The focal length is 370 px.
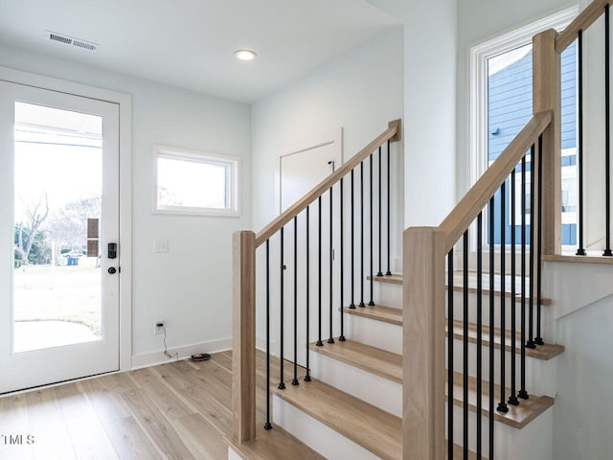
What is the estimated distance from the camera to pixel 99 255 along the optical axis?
10.5ft

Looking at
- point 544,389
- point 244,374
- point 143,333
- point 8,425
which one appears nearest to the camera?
point 544,389

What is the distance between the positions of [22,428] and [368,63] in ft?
11.1

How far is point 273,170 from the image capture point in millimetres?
3838

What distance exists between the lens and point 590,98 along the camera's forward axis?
91.7 inches

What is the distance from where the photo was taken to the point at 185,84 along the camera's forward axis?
3605 millimetres

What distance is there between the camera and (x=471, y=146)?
114 inches

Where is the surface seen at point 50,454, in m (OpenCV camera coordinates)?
(-1.41, 1.23, 2.04)

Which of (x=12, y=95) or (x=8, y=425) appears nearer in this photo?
(x=8, y=425)

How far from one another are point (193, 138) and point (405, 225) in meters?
2.36

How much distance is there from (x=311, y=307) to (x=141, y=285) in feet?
5.20

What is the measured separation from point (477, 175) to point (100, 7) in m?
2.87

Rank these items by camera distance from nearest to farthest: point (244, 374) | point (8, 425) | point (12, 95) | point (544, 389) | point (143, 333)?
1. point (544, 389)
2. point (244, 374)
3. point (8, 425)
4. point (12, 95)
5. point (143, 333)

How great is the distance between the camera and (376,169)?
2.77 m

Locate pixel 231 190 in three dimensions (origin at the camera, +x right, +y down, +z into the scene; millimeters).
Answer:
(-824, -436, 4074)

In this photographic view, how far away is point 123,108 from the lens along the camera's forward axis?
10.9 ft

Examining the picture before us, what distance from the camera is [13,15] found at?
2.43 metres

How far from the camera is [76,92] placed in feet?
10.2

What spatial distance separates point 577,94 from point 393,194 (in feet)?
4.29

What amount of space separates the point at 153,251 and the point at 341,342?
83.4 inches

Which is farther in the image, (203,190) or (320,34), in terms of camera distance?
(203,190)

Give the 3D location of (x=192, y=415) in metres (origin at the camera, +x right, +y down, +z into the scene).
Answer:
(-0.76, 1.23, 2.47)

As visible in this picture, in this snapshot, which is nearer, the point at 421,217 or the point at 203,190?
the point at 421,217
